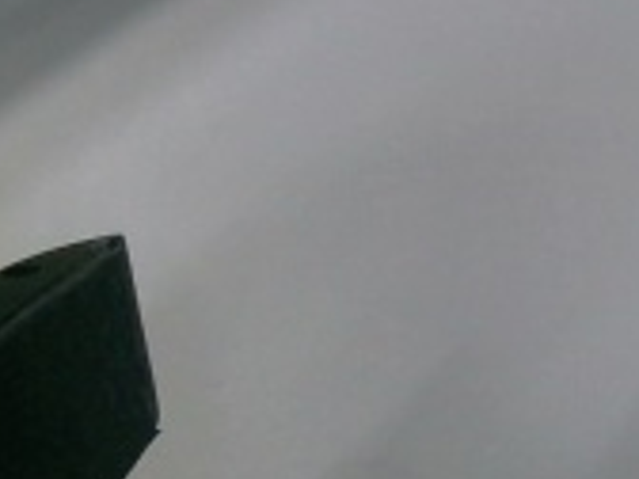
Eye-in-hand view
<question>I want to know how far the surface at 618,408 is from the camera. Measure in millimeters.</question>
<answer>120 millimeters</answer>
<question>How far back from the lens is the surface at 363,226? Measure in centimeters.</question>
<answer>15.1 centimeters</answer>
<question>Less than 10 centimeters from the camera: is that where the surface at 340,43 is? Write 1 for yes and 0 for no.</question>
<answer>0</answer>
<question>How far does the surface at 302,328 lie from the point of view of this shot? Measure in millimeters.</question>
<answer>142 millimeters</answer>
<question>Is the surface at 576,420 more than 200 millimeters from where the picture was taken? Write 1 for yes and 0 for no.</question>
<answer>0</answer>
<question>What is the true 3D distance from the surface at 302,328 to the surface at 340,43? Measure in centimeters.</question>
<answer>6.5 centimeters</answer>
